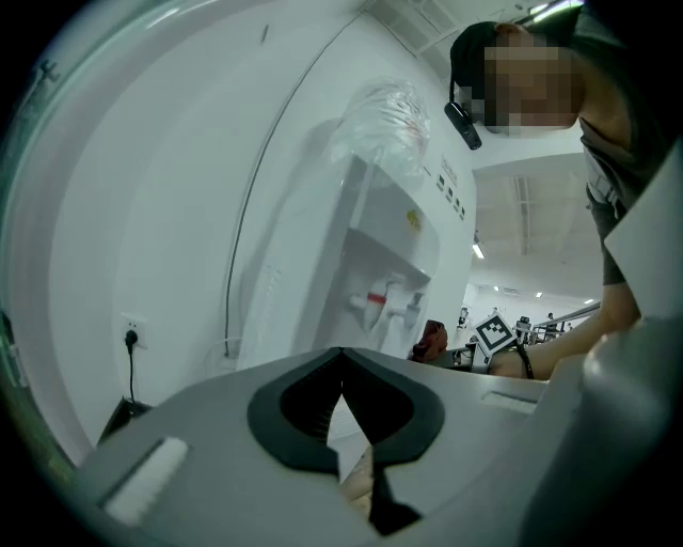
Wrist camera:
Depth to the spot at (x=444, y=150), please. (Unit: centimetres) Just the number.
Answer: 88.1
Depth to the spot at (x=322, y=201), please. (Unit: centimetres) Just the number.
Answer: 19.0
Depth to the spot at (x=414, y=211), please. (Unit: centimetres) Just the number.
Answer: 24.4
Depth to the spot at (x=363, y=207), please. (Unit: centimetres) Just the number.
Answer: 18.2
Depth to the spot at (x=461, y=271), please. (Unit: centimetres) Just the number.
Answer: 111.3
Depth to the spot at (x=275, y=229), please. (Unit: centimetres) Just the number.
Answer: 38.9
